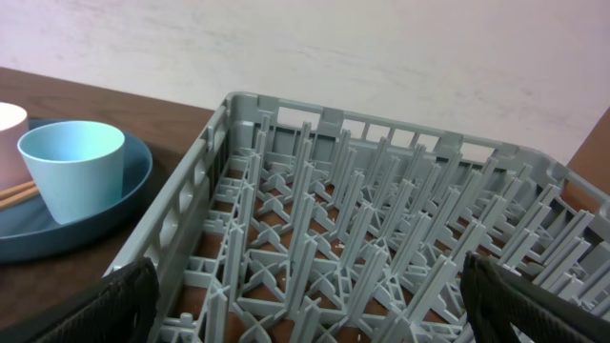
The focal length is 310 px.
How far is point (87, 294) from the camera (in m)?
0.071
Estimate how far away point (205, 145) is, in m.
0.297
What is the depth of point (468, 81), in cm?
55.5
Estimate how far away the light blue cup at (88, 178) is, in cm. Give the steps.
True span: about 9.0 cm
Opposite edges: (62, 122), (103, 210)
Apparent span = sqrt((103 - 62)^2 + (210 - 122)^2) = 97 px
Depth = focal length * true span / apparent span = 310 * 9.0 / 97 = 28.8 cm
